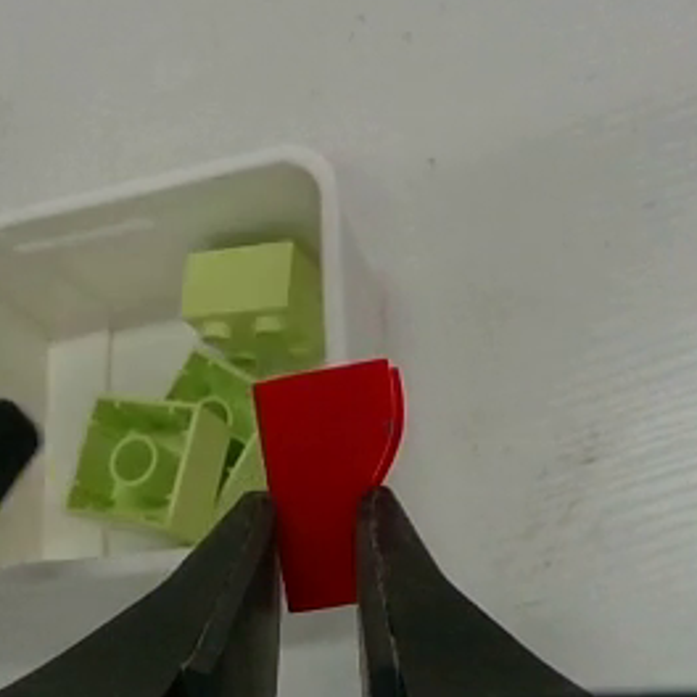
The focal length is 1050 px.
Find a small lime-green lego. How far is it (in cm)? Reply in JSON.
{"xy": [149, 468], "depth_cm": 26.3}
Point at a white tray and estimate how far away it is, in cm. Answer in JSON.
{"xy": [43, 304], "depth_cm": 31.3}
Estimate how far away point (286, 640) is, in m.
0.280
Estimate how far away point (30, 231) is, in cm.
27.7
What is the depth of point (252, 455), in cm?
27.4
